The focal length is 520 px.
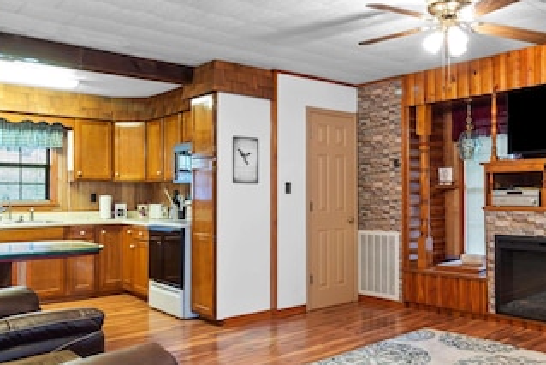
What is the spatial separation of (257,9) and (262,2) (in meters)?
0.13

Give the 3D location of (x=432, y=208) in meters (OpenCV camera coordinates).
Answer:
(1.74, 0.28, 5.54)

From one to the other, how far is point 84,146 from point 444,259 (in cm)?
456

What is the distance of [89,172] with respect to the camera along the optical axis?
688 centimetres

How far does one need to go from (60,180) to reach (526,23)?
568 cm

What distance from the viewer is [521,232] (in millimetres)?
4496

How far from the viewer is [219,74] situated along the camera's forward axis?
508 centimetres

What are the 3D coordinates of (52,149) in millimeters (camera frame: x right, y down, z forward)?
(-2712, -400, 6944)

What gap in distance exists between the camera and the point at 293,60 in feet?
16.6

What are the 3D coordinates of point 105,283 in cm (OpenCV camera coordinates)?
(-196, 121, 653)

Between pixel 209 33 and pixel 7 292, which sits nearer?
pixel 7 292

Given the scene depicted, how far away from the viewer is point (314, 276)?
5640 mm

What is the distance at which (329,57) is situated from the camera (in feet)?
16.1

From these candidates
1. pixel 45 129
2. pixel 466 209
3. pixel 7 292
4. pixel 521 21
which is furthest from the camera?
pixel 45 129

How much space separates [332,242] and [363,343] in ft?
5.79

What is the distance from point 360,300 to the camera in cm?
596

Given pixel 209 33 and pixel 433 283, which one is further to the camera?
pixel 433 283

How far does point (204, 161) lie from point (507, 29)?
3.02m

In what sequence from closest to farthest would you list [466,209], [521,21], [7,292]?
[7,292]
[521,21]
[466,209]

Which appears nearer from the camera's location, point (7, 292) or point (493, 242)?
point (7, 292)

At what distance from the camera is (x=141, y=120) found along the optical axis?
7073 millimetres

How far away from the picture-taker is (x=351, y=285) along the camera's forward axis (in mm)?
5959

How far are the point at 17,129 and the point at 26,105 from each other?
0.29m
